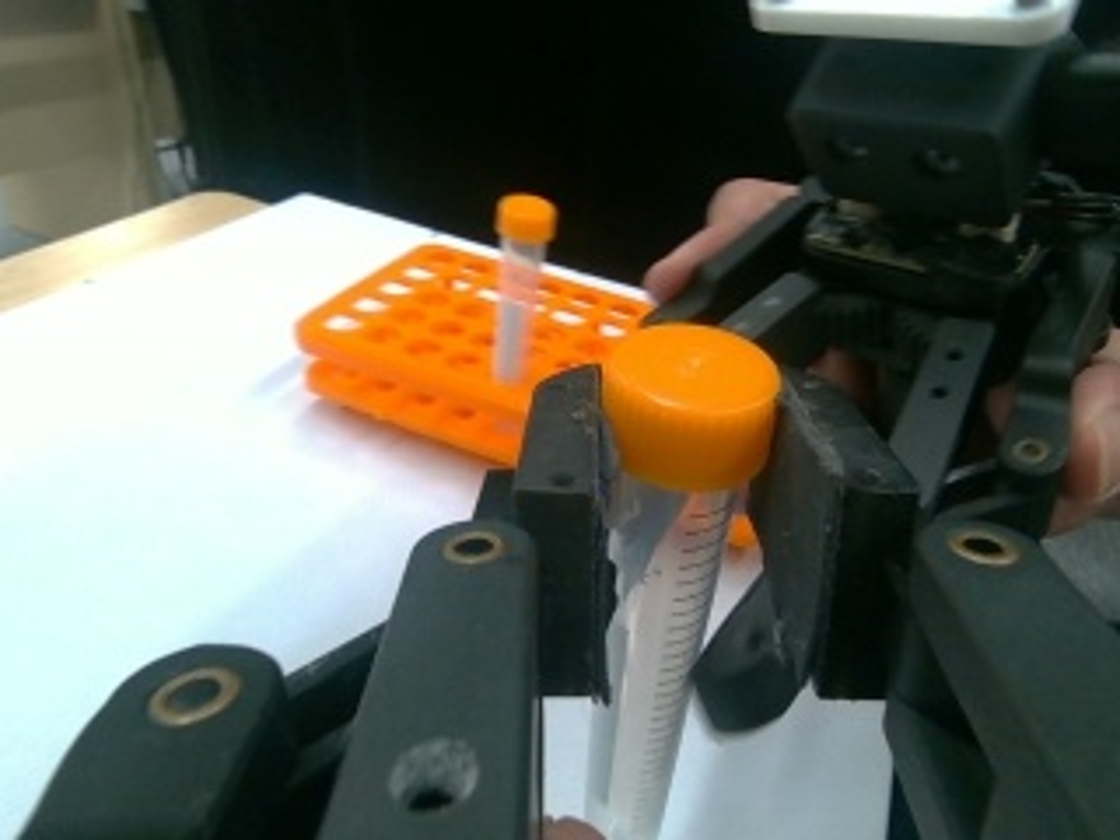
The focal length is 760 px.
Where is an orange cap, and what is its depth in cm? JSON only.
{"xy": [677, 418], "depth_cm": 8.8}
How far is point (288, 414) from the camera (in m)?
0.381
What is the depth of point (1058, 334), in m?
0.136
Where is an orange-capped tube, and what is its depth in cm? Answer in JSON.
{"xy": [666, 484], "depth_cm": 9.1}
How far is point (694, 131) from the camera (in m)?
1.029
